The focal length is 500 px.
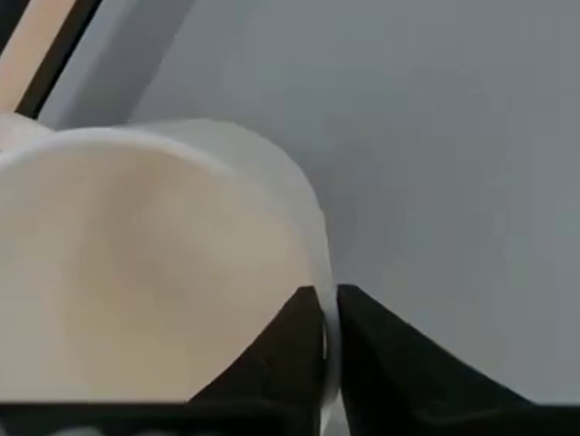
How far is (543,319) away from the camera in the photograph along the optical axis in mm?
198

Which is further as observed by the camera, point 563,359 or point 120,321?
point 563,359

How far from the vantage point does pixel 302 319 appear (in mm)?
86

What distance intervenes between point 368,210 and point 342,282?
0.031m

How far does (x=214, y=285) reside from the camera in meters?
0.142

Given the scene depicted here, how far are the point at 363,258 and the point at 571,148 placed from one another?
0.293 ft

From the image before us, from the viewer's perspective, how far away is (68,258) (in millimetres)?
130

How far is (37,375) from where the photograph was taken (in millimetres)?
122

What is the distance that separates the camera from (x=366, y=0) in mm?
187

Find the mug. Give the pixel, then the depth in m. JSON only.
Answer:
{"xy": [114, 279], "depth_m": 0.138}

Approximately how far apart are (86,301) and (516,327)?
16.1 centimetres

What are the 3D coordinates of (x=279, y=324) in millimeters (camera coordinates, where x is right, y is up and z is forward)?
(-2, -18, 85)

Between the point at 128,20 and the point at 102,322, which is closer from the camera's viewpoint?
the point at 102,322

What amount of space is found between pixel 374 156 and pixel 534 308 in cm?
8.9

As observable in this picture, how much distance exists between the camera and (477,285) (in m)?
0.198

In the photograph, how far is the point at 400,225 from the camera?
0.197 m

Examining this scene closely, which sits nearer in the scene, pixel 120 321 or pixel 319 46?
pixel 120 321

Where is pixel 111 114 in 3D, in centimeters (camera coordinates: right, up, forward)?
(-7.1, 4.1, 19.6)
